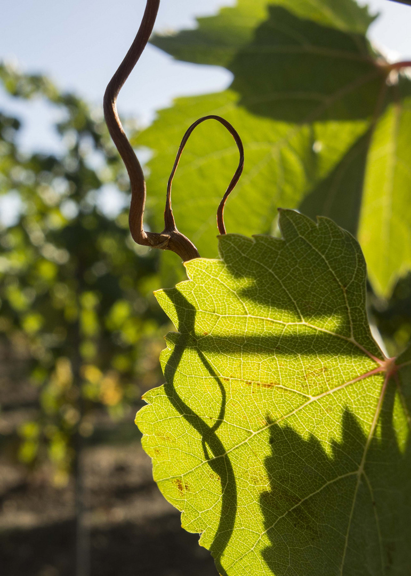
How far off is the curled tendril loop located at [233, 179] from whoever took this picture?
9.8 in

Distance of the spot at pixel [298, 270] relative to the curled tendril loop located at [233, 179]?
1.5 in

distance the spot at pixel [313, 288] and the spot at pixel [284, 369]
1.1 in

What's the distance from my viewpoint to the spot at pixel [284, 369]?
9.3 in

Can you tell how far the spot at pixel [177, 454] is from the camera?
9.2 in

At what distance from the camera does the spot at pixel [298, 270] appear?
9.3 in

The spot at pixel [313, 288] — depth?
9.3 in

